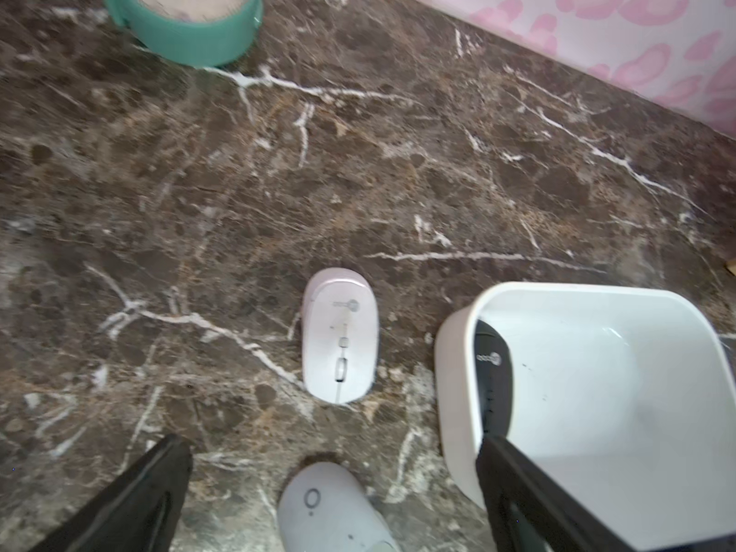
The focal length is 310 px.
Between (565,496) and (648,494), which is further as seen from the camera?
(648,494)

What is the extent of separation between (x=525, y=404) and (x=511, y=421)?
0.02 meters

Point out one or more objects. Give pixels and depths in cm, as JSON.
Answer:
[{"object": "white oval mouse", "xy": [340, 334], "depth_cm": 22.7}, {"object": "brown marble table", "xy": [140, 215], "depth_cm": 22.7}]

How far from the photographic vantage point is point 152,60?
261mm

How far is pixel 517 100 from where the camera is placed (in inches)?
15.59

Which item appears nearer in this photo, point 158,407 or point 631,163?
point 158,407

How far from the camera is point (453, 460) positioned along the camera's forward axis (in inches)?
9.24

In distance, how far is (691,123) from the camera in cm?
49.6

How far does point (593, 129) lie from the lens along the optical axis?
0.42 m

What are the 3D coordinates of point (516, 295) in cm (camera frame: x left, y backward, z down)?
(-11.1, -25.0, 1.4)

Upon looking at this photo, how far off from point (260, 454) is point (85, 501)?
0.11 meters

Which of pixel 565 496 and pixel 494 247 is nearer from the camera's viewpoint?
pixel 565 496

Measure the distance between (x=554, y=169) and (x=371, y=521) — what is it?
0.39 m

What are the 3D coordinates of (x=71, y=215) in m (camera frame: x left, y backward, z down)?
(0.226, -0.210, -0.043)

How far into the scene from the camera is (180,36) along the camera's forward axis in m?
0.25

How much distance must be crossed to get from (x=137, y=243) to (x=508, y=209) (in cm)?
35.2

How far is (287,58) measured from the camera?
1.011ft

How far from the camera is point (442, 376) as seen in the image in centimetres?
25.0
